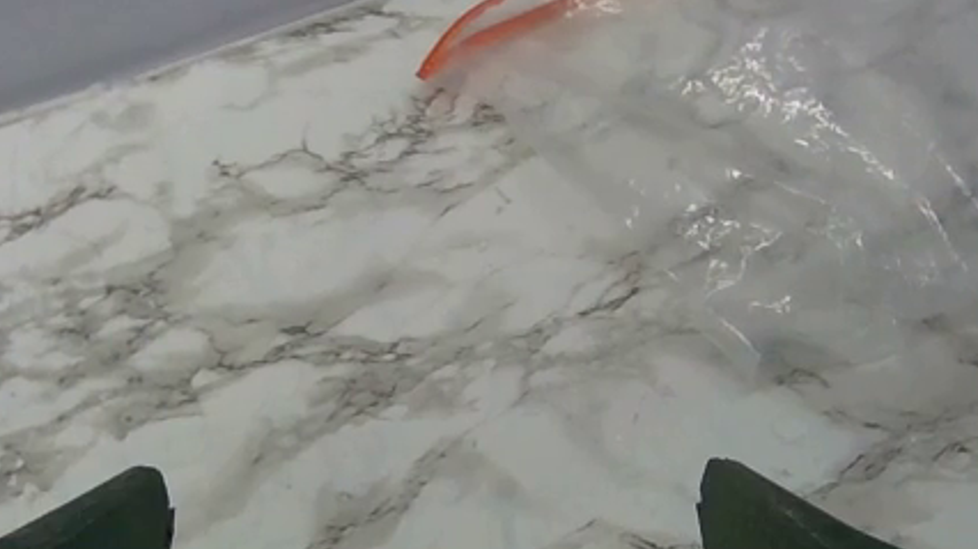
Prompt: lateral offset of the bag seen at [806, 116] from the gripper fingers? No need to be exact. Tell me briefly.
Response: Roughly 18cm to the right for the bag seen at [806, 116].

Prompt: Distance the end effector must still advance to come level with the bag seen at [806, 116]? No need to be exact. Tell me briefly.
Response: Something like 30cm.

